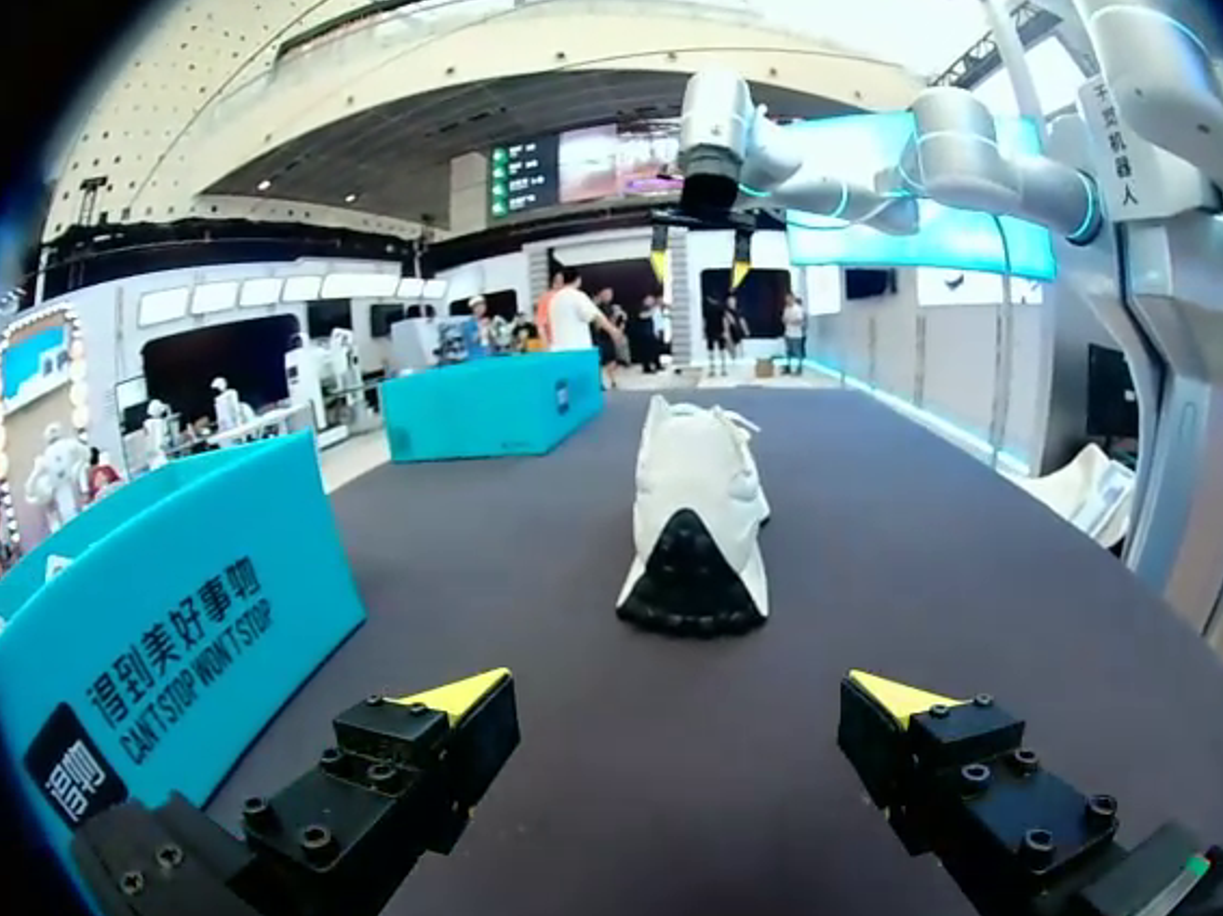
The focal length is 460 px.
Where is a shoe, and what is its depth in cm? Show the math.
Location: (696, 580)
Edges: (689, 634), (720, 409)
Span in pixels = √((720 - 689)² + (634 - 409)²) = 227 px
Physical span ≈ 12.9 cm
Distance from the camera = focal length × physical span / span in pixels = 460 × 12.9 / 227 = 26.1 cm
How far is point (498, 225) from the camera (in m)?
5.561
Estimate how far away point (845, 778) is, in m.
0.160
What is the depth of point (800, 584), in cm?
31.0
